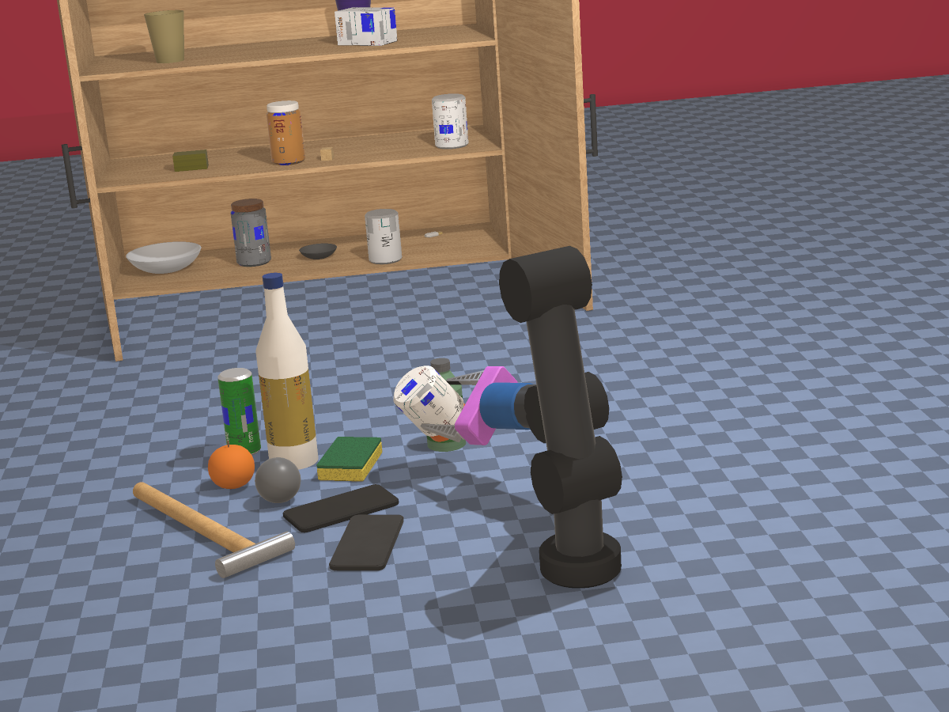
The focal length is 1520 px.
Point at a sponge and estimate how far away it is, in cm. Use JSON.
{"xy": [349, 459], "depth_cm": 229.3}
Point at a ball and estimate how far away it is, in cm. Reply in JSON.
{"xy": [277, 480], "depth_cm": 218.6}
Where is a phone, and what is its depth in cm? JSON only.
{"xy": [340, 508], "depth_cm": 217.2}
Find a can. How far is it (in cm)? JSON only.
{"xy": [240, 409], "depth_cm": 236.8}
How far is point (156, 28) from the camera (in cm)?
319.6
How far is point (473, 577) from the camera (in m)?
1.961
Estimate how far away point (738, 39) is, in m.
5.045
